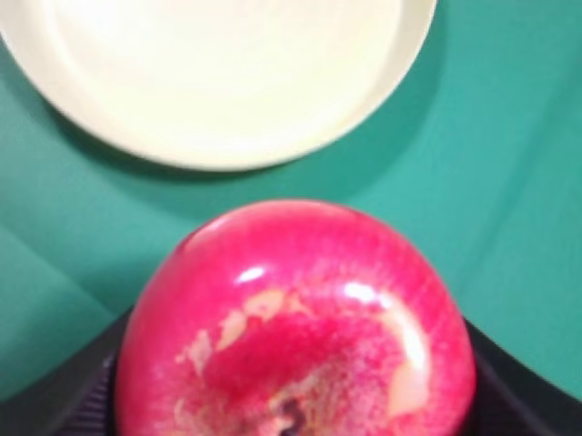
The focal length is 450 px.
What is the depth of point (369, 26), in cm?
22.3
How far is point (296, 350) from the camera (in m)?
0.075
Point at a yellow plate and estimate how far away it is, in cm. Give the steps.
Pixel: (164, 118)
Edges: (35, 85), (396, 85)
Apparent size = 396 - 35 = 361 px
True size ≈ 15.9 cm
Depth = focal length × true size / apparent size = 450 × 15.9 / 361 = 19.8 cm
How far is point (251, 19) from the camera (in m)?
0.221
